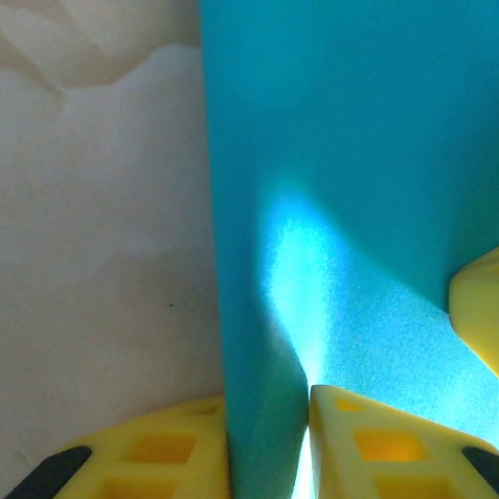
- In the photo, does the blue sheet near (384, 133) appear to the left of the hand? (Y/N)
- N
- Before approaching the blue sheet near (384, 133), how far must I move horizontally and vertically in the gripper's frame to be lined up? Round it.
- 2 centimetres right and 6 centimetres up
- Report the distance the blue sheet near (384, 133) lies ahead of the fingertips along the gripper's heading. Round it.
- 2 centimetres
